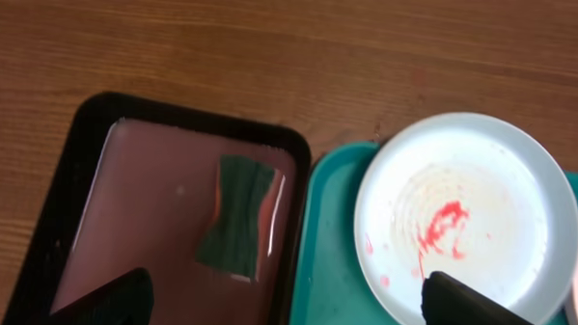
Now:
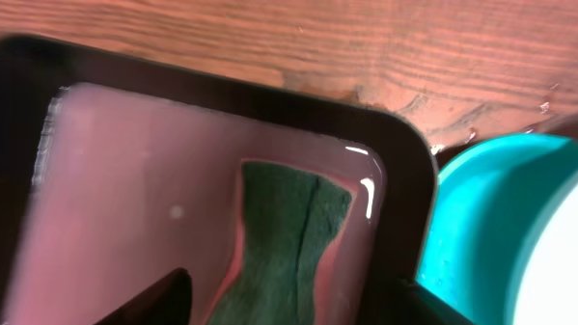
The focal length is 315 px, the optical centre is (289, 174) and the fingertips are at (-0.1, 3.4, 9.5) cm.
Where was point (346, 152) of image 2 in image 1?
[275, 154]
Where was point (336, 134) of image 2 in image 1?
[269, 143]
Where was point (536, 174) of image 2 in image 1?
[367, 160]
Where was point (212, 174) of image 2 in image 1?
[202, 168]
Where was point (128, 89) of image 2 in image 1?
[155, 121]
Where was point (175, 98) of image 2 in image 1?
[181, 126]
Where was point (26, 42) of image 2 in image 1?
[104, 93]
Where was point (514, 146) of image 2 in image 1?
[357, 148]
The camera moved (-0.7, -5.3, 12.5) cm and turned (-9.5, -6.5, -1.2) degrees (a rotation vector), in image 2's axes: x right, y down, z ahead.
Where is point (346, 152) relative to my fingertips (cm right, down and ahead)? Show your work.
Same point in image 1: (275, 154)
Lens distortion: small
With the camera's turn undone = (275, 154) rotated by (9.5, 6.5, 1.2) degrees = (312, 100)
Disparity in y = 100 - 152 = -52 px
Pixels from centre = 100 - 174 = -74 px
Depth = (focal length * move down - pixels from centre * move ahead) / disparity = (315 * (-5.3) - (-74) * 12.5) / (-52) = (-1669.5 - (-925)) / (-52) = -744.5 / (-52) = 14.3 cm
Right of the camera = (x - centre x) * depth / focal length = (346 - 289) * 14.3 / 315 = 2.6 cm
Down from the camera = (y - centre y) * depth / focal length = (152 - 174) * 14.3 / 315 = -1.0 cm
Offset = (right, down, depth) - fingertips = (2.6, -1.0, 14.3) - (-0.1, 3.4, 9.5) = (2.7, -4.4, 4.8) cm
Is that point where the fingertips would close? no
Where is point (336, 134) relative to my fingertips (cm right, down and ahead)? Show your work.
Same point in image 1: (269, 143)
Lens distortion: small
With the camera's turn undone = (269, 143) rotated by (9.5, 6.5, 1.2) degrees = (306, 89)
Disparity in y = 89 - 134 = -45 px
Pixels from centre = 89 - 174 = -85 px
Depth = (focal length * move down - pixels from centre * move ahead) / disparity = (315 * (-5.3) - (-85) * 12.5) / (-45) = (-1669.5 - (-1062.5)) / (-45) = -607 / (-45) = 13.5 cm
Right of the camera = (x - centre x) * depth / focal length = (336 - 289) * 13.5 / 315 = 2.0 cm
Down from the camera = (y - centre y) * depth / focal length = (134 - 174) * 13.5 / 315 = -1.7 cm
Offset = (right, down, depth) - fingertips = (2.0, -1.7, 13.5) - (-0.1, 3.4, 9.5) = (2.1, -5.1, 4.0) cm
Is that point where the fingertips would close? no
